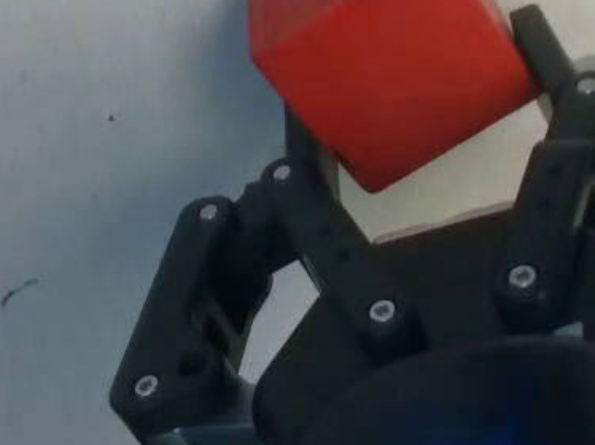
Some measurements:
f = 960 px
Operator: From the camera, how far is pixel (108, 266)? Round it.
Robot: 0.31 metres
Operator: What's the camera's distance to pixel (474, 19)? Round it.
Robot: 0.19 metres
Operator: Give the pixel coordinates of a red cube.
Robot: (387, 30)
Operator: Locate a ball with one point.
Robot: Not in frame
